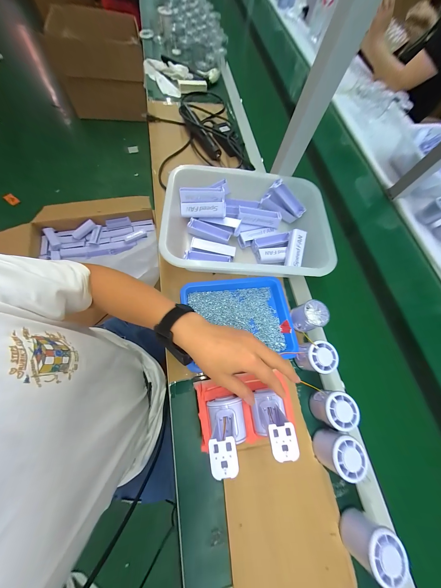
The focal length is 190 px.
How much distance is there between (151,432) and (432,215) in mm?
959

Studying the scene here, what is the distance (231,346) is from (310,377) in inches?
9.13

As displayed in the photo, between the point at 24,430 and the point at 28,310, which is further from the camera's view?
the point at 28,310

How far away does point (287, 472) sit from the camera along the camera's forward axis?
1.039ft

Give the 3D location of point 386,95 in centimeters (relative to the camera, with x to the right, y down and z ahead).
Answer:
(62.8, -75.2, 73.3)

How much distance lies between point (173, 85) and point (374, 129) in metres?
0.79

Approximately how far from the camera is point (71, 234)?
85.2cm

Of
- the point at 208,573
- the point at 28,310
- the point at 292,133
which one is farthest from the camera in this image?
the point at 292,133

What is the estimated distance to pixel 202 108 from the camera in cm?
65.5

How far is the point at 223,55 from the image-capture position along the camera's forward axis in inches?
29.50

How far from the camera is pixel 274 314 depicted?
0.42 metres

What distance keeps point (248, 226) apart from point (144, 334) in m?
0.40

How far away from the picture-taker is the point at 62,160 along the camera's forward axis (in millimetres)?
1563

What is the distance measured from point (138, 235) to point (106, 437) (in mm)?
799

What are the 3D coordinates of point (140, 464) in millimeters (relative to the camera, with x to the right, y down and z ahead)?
(-178, 379, 430)

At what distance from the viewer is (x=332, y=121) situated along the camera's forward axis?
0.74m

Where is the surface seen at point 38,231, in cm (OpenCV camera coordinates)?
(-77.1, -26.3, 81.9)

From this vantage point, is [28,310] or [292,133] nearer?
[28,310]

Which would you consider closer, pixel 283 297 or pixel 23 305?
pixel 23 305

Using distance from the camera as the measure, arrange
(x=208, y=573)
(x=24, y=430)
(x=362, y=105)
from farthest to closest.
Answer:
(x=362, y=105) → (x=208, y=573) → (x=24, y=430)

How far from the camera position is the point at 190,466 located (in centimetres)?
31.4

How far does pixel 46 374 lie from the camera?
210mm

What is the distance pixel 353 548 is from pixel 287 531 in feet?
0.31
